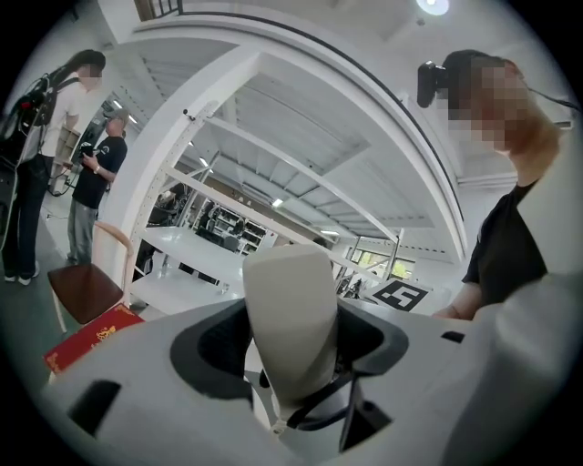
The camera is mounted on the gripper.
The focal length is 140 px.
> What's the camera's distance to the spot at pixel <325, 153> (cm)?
around 200.8 centimetres
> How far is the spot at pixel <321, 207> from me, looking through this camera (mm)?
around 1423 millimetres
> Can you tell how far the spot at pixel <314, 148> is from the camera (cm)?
around 203.2 centimetres
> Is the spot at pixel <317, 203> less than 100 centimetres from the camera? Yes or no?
no
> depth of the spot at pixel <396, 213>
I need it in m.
around 2.460 metres
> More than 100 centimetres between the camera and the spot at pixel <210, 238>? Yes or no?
yes
